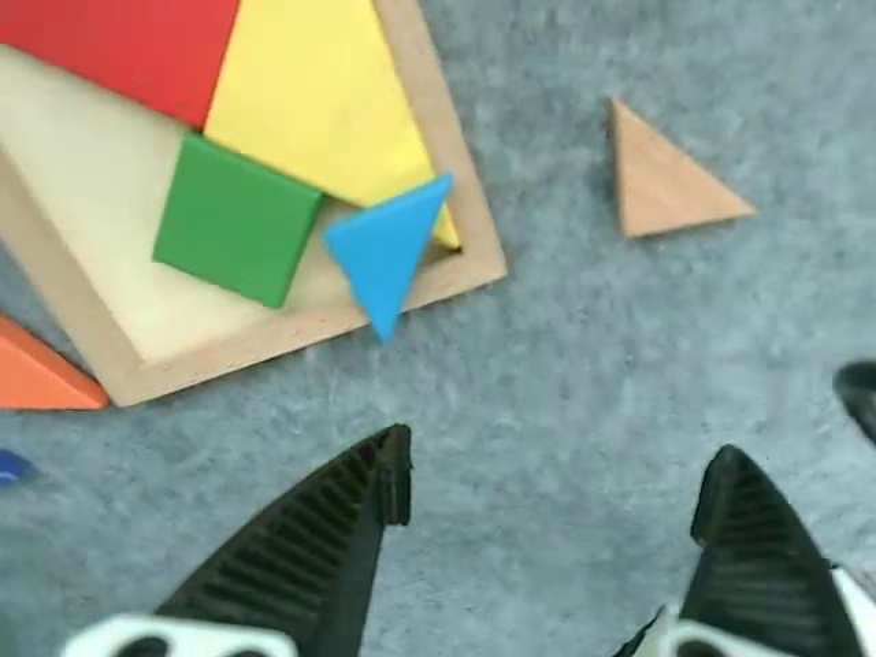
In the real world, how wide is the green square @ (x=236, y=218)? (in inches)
For the green square @ (x=236, y=218), the width is 1.4 inches.
